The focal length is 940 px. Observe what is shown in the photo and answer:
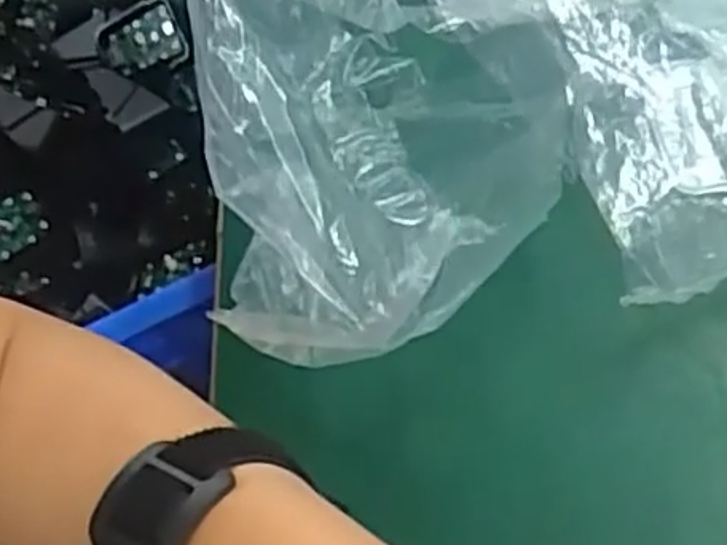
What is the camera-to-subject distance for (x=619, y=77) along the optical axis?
1.047ft

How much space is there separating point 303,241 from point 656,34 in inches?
5.60

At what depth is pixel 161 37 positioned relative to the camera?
63.4 centimetres

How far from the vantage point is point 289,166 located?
0.313 meters

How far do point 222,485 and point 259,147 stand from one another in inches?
4.40

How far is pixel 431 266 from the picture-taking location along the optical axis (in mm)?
287

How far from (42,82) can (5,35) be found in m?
0.040

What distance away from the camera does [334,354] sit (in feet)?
1.028

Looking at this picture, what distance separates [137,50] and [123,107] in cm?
5.4

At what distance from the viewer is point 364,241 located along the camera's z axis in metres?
0.297

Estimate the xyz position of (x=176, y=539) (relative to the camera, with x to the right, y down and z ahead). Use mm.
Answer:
(-49, 71, 263)

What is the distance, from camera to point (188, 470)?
10.93 inches

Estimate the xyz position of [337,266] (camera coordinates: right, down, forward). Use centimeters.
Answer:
(-0.8, -0.2, 30.4)

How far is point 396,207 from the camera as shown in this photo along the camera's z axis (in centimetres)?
29.3

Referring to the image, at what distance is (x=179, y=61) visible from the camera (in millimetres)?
642

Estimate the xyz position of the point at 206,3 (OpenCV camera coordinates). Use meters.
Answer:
(-0.053, -0.093, 0.327)
